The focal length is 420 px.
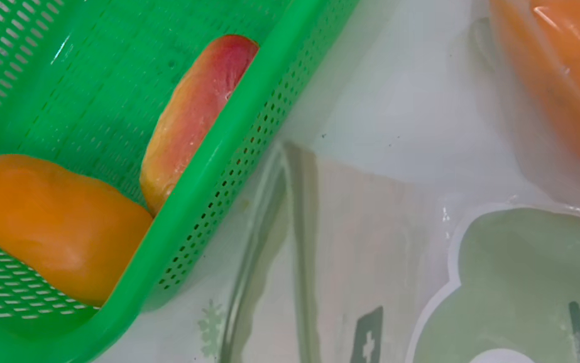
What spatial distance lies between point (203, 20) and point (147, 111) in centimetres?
7.3

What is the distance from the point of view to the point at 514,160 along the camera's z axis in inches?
9.94

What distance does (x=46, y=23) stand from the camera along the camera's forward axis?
35.6 centimetres

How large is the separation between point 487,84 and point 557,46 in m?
0.078

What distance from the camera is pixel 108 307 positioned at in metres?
0.199

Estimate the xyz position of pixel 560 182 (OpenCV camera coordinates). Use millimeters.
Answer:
(160, 1, 241)

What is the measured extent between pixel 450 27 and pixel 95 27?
263 mm

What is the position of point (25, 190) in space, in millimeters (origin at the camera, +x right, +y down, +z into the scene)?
(-144, 7, 247)

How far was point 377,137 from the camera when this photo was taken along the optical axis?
281mm

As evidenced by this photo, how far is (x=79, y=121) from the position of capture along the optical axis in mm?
340

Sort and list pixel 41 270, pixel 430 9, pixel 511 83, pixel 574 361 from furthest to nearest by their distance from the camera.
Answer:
pixel 430 9
pixel 511 83
pixel 41 270
pixel 574 361

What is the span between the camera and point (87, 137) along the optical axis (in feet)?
1.098

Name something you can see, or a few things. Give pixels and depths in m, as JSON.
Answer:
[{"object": "mango", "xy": [59, 224], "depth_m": 0.240}]

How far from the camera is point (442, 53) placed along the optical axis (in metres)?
0.286

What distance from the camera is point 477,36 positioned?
28.3 centimetres

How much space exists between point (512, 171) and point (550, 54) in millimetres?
73

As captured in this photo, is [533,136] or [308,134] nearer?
[533,136]

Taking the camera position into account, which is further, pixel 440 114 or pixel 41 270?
pixel 440 114
